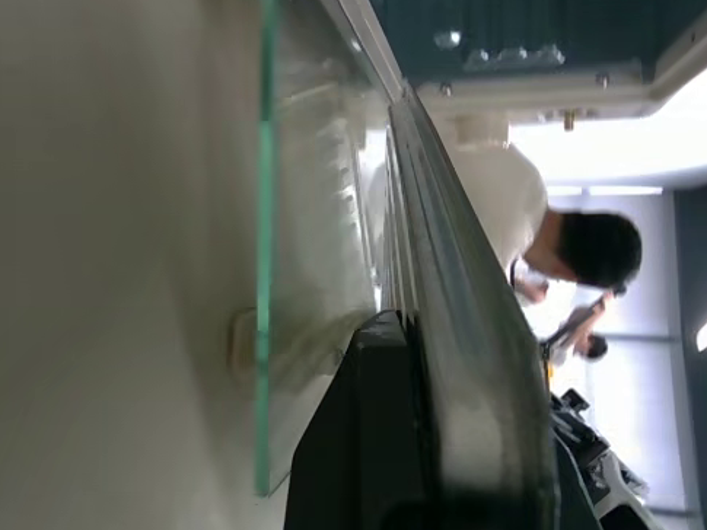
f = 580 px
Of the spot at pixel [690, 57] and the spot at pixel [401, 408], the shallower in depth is the spot at pixel [401, 408].
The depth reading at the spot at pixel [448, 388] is 0.061m.
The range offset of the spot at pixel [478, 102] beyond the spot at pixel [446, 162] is 0.280m.
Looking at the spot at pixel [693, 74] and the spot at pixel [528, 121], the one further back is the spot at pixel [528, 121].
